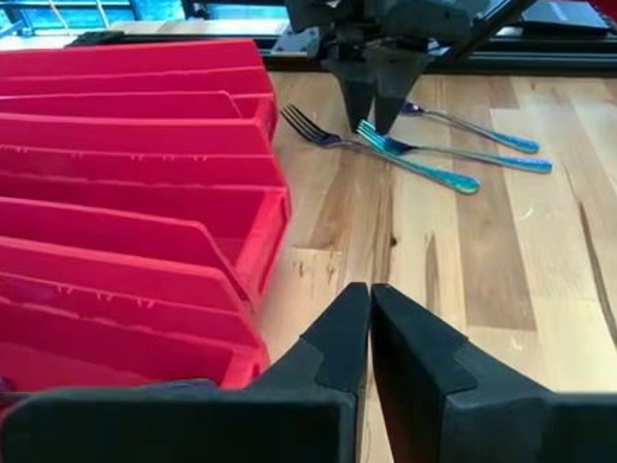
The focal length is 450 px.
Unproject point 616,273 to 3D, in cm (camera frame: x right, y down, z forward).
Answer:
(21.7, 2.9, 30.8)

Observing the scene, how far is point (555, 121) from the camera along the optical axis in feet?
1.484

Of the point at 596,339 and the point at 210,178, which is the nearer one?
the point at 596,339

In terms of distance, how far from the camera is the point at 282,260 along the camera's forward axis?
34.6cm

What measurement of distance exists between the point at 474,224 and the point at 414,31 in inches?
6.25

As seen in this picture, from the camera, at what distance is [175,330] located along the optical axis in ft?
0.788

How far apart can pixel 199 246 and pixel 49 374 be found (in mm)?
142

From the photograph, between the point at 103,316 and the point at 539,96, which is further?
the point at 539,96

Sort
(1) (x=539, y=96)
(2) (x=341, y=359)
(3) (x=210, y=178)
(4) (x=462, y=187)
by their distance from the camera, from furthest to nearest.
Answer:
(1) (x=539, y=96)
(4) (x=462, y=187)
(3) (x=210, y=178)
(2) (x=341, y=359)

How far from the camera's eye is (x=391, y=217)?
0.370 meters

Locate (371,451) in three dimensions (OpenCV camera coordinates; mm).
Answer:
(35, 120, 244)

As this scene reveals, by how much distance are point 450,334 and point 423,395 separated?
1.4 cm

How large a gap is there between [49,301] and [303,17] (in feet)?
0.959

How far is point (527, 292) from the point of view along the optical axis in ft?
0.994

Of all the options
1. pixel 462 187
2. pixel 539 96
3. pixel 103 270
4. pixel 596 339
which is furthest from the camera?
pixel 539 96

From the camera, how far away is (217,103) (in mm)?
337

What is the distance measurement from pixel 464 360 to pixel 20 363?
31.5 centimetres

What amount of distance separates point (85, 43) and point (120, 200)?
1.340 feet

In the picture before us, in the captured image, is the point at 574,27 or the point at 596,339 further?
the point at 574,27

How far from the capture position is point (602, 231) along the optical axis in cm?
33.7

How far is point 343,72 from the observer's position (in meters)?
0.446

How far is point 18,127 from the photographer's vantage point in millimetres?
336

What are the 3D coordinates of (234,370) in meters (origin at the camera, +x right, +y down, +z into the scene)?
(-0.036, 0.068, 0.221)
